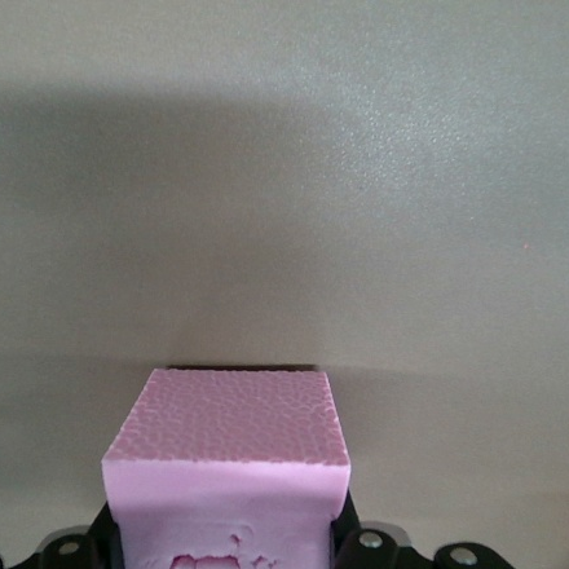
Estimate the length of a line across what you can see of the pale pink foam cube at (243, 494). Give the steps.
True span ≈ 5.8 cm
Edge pixels: (106, 494), (345, 494)
Span in the image = 345 - 106 = 239 px
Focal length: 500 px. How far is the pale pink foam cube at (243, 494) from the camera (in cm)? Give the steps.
Depth = focal length × true span / span in the image = 500 × 5.8 / 239 = 12.1 cm
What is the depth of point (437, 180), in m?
0.162
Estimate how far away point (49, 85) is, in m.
0.148
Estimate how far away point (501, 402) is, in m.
0.188
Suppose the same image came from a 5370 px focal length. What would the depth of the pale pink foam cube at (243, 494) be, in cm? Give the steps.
Depth = focal length × true span / span in the image = 5370 × 5.8 / 239 = 130.3 cm
